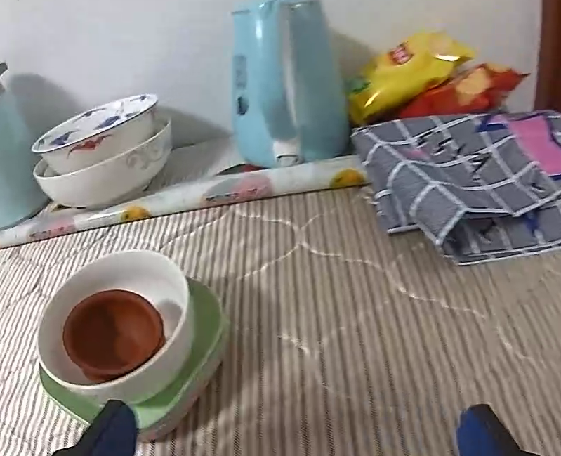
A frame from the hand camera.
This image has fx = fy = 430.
What's the distance from my viewpoint to pixel [378, 114], in cm? Digits only.

53.8

Let me know whether pixel [120, 28] is farther from the camera than 100 centimetres. Write 1 for yes and 0 for no.

0

What's the distance from my viewpoint to pixel [531, 162], in cm? Digits only.

40.2

dist pixel [531, 162] to pixel [546, 435], in cm? Digits only.

28.6

